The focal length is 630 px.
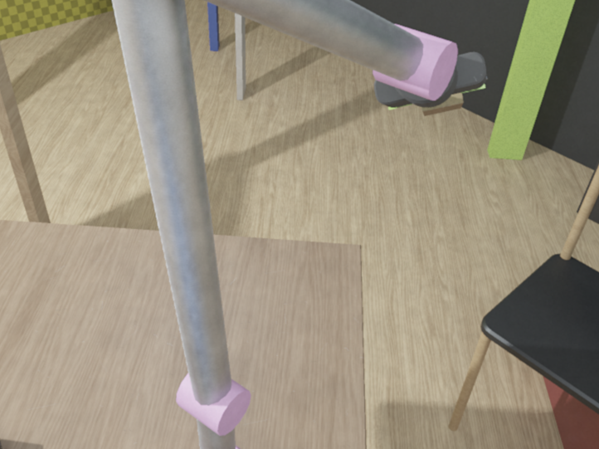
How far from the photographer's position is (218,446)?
0.724 meters

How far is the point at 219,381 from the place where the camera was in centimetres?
64.5

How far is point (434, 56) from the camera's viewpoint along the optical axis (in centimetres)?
57.0

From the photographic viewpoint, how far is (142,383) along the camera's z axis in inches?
36.43

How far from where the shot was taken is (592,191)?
1.604 meters

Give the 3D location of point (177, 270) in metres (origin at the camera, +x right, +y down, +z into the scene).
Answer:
(-0.102, 0.038, 0.526)

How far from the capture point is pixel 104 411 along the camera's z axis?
0.887 meters

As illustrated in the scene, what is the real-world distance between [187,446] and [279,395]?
149 mm

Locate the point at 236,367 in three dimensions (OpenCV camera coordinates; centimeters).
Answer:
(-9.6, 21.8, 95.4)

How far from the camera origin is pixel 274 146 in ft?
9.718

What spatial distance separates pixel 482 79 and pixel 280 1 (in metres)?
0.366

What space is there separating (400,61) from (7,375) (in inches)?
28.97

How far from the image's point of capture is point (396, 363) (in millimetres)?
2025

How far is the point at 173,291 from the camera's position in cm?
55.4

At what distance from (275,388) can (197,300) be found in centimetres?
41.9

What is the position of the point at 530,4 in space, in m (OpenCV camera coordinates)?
(0.931, -0.886, 2.537)
